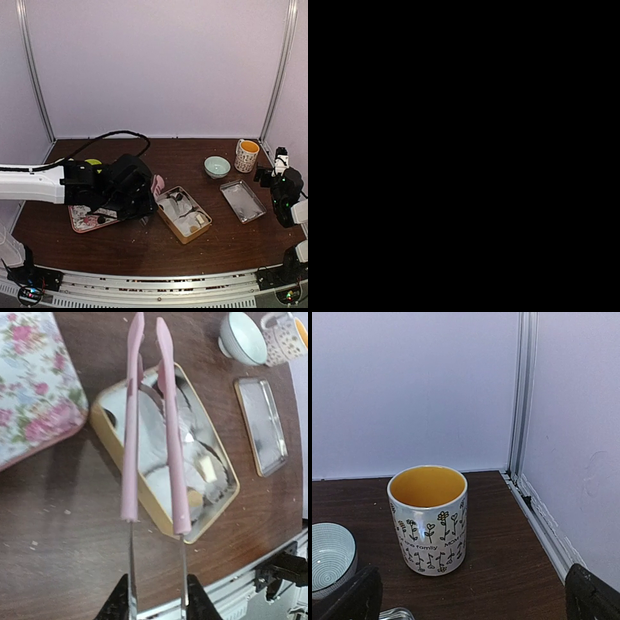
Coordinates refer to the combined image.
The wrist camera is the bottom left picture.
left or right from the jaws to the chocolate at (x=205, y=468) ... right
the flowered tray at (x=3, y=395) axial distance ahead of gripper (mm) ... 128
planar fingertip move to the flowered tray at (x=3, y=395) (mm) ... left: 161; up: 86
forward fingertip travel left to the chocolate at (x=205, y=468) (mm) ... 204
